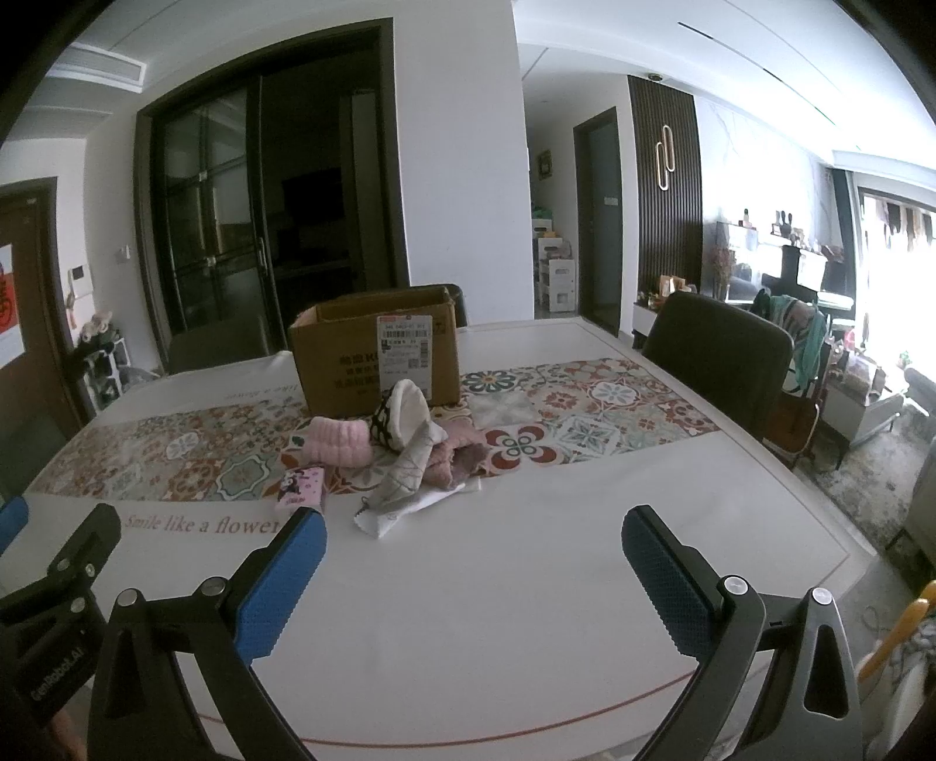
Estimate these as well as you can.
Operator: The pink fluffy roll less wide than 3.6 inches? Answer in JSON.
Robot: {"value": true}
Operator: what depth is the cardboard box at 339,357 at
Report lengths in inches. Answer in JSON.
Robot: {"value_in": 18.8}
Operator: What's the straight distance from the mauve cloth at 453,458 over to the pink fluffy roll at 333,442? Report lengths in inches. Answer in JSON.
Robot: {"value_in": 5.3}
